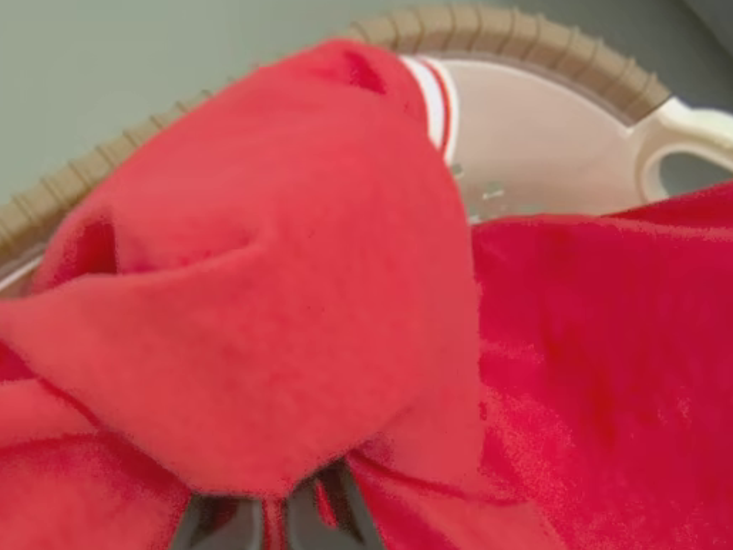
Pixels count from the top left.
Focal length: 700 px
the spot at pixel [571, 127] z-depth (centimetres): 20
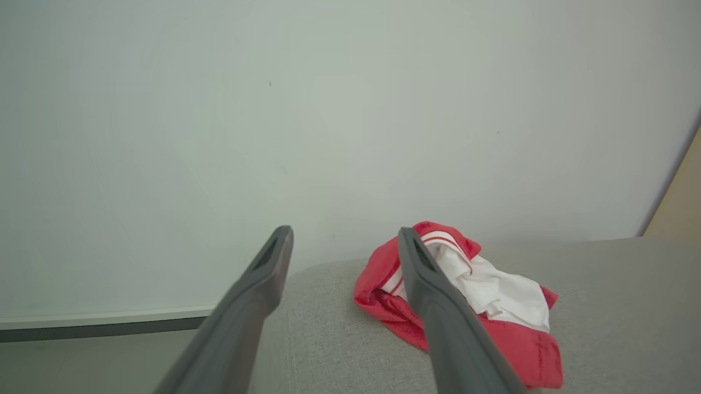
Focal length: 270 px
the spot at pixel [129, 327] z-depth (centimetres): 64
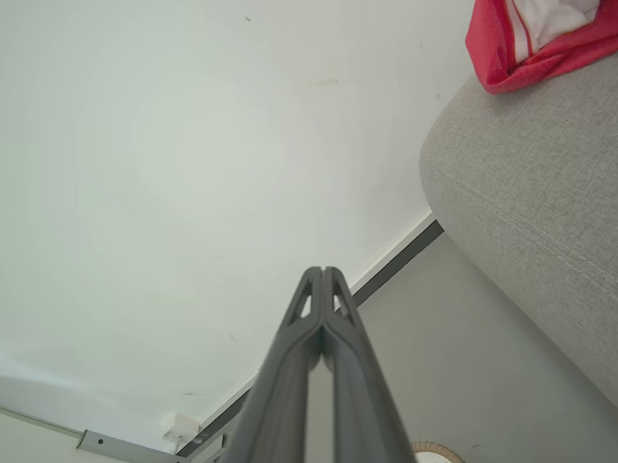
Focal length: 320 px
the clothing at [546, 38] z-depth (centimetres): 24
